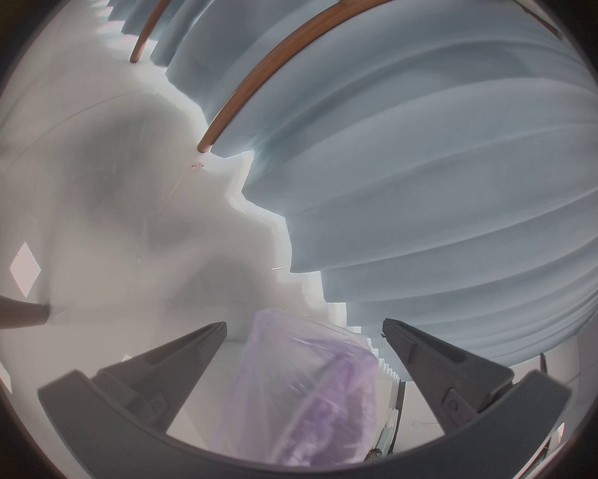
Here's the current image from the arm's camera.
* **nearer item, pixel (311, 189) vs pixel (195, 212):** pixel (195, 212)
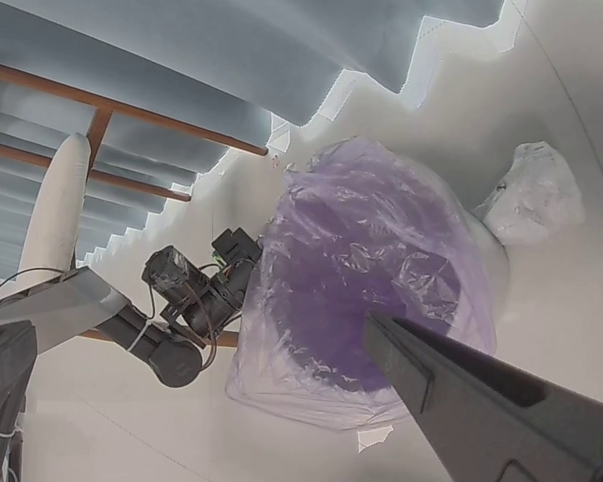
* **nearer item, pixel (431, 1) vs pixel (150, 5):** pixel (150, 5)
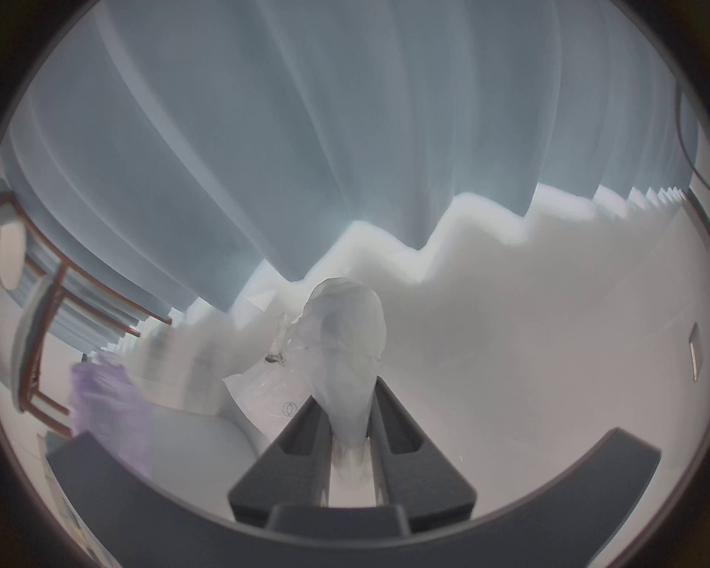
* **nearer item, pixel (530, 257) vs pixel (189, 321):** pixel (530, 257)
